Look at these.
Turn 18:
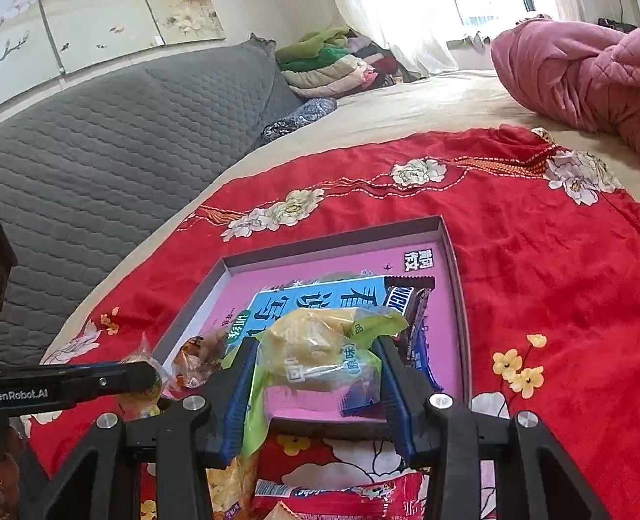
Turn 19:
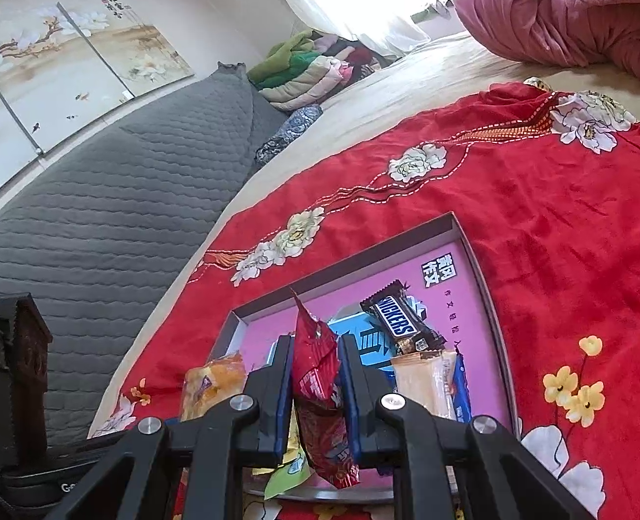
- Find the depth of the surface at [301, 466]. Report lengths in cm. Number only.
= 15.9
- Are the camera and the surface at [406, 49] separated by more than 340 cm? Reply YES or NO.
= NO
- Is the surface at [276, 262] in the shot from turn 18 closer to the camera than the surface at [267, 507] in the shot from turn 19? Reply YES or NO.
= NO
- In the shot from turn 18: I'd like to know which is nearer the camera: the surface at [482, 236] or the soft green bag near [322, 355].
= soft green bag near [322, 355]
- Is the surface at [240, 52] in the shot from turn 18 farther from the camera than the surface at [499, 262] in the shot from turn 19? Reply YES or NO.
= YES
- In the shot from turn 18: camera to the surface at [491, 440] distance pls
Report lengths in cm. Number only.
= 6.3
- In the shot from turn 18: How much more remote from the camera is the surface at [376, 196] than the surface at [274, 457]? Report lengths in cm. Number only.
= 26.4
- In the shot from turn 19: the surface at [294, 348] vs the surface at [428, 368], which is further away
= surface at [428, 368]
